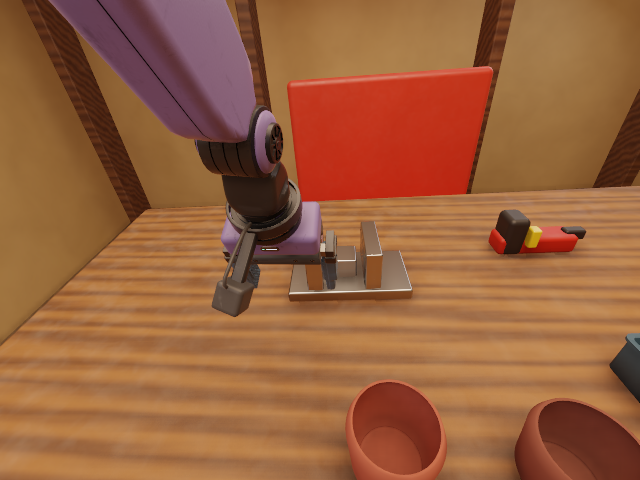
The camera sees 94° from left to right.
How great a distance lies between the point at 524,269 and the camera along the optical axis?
573 mm

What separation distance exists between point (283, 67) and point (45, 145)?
154.6cm

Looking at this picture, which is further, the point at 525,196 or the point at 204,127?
the point at 525,196

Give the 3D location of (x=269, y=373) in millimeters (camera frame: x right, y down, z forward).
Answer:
(-73, 192, 429)

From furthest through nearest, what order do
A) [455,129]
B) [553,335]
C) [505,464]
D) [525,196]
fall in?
[455,129], [525,196], [553,335], [505,464]

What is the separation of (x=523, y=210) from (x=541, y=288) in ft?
0.98

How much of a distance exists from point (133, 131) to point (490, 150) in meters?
2.77

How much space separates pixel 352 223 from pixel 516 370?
0.45 m

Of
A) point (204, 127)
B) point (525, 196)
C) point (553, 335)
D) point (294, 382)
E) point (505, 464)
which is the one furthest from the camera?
point (525, 196)

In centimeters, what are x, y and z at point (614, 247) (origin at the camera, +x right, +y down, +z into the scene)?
(60.0, 1.5, 60.9)

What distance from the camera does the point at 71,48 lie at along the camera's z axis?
150.5 cm

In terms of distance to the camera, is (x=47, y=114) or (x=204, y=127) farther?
(x=47, y=114)

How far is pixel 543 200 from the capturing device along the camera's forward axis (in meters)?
0.79

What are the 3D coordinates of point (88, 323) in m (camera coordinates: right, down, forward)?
(-0.413, 0.149, 0.533)

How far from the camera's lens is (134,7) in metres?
0.10

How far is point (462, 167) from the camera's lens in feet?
4.39

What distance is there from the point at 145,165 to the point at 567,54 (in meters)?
3.16

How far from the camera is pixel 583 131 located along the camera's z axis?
2216mm

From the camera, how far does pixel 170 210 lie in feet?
2.90

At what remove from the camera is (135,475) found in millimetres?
337

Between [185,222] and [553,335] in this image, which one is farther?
[185,222]

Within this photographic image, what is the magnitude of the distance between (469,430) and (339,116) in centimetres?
115.0

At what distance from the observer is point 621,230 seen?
25.77 inches
